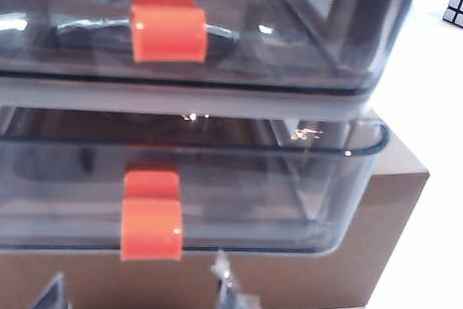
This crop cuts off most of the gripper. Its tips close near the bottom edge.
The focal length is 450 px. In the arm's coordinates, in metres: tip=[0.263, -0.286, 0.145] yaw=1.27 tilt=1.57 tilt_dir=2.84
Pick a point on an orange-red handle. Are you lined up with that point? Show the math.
Orange-red handle: pixel (152, 228)
Where the gripper would land, going straight down: below the image
Gap right in the image: about 0.001 m
Gap up in the image: about 0.028 m
Image right, in the arm's axes = (cos(yaw), sin(yaw)) = (cos(1.27), sin(1.27)) = (0.296, 0.955)
Image up, in the arm's axes = (-sin(yaw), cos(yaw)) = (-0.955, 0.296)
Move = gap right * image right + gap up * image up = 0.001 * (0.296, 0.955) + 0.028 * (-0.955, 0.296) = (-0.026, 0.009) m
Goal = tip + move = (0.263, -0.286) + (-0.026, 0.009) = (0.237, -0.277) m
Length of the move = sqrt((-0.026)^2 + 0.009^2) = 0.028 m
Lined up (within 0.02 m)? 0.028 >= 0.02, so no
